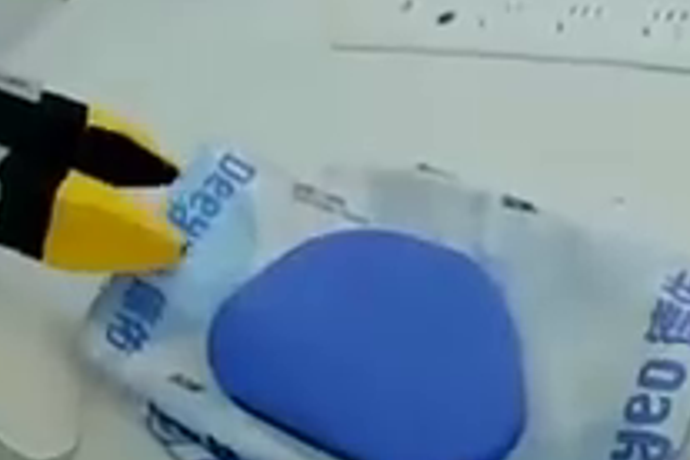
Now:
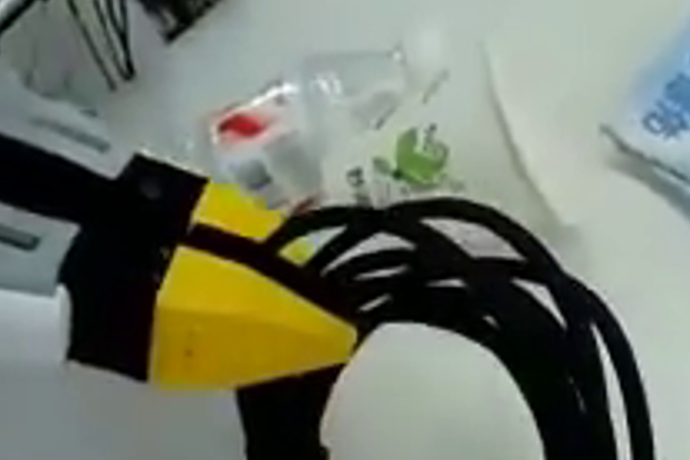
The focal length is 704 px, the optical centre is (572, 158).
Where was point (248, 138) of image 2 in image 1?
out of view
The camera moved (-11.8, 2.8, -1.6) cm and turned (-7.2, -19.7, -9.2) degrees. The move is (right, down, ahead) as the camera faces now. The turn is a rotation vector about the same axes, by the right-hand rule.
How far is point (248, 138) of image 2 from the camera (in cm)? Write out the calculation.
Match in image 1: out of view, so can't triangulate
Depth by eye ≈ 29.0 cm
